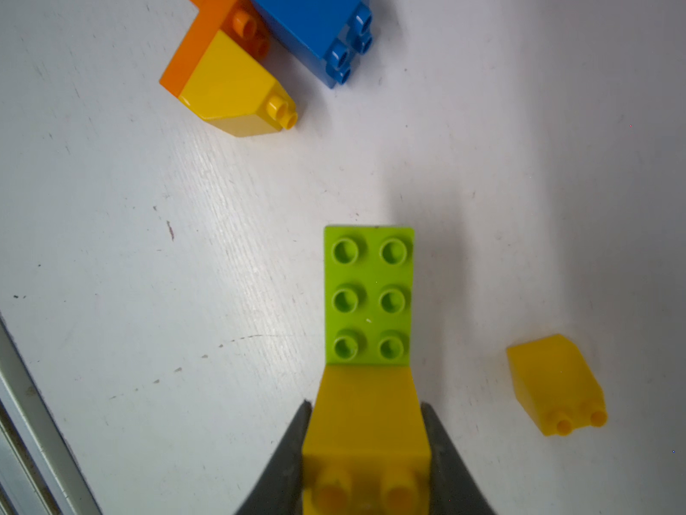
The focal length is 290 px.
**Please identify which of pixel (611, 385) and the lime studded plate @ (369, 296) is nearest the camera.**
the lime studded plate @ (369, 296)

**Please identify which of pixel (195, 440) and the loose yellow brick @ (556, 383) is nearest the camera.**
the loose yellow brick @ (556, 383)

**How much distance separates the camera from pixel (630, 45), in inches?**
5.1 inches

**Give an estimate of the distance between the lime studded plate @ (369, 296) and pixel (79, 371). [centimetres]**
19.5 centimetres

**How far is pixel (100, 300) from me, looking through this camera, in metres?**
0.176 metres

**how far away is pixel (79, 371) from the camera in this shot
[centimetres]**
18.5 centimetres

